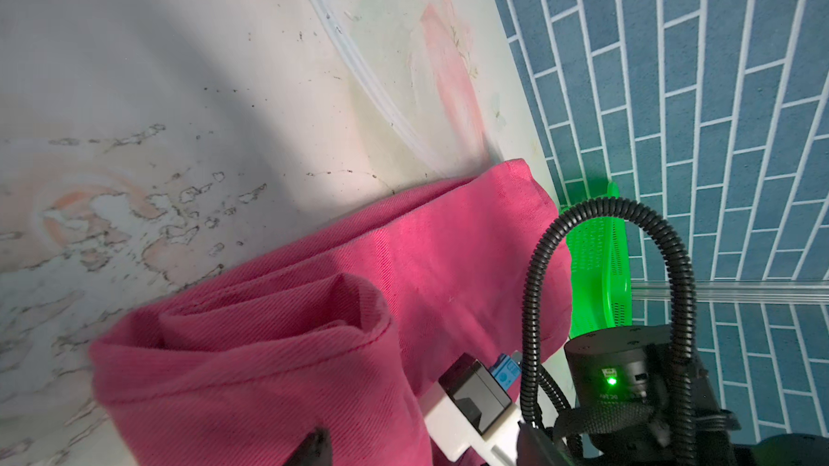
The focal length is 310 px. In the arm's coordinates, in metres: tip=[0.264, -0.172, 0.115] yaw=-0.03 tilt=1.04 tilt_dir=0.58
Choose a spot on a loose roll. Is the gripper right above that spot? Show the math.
Loose roll: at (277, 316)
Going straight down, the gripper lands at: (253, 372)
Gap right in the image: about -0.002 m
Gap up in the image: about 0.028 m
Image right, in the arm's axes = (cos(yaw), sin(yaw)) = (cos(-0.03), sin(-0.03)) = (1.000, -0.030)
Image up, in the arm's axes = (-sin(yaw), cos(yaw)) = (0.030, 1.000)
Move = gap right * image right + gap up * image up = -0.002 * (1.000, -0.030) + 0.028 * (0.030, 1.000) = (-0.001, 0.028) m
Goal = tip + move = (0.264, -0.172) + (-0.001, 0.028) = (0.263, -0.144) m
Length of the move = sqrt((-0.001)^2 + 0.028^2) = 0.028 m
Lined up (within 0.02 m)? 0.028 >= 0.02, so no
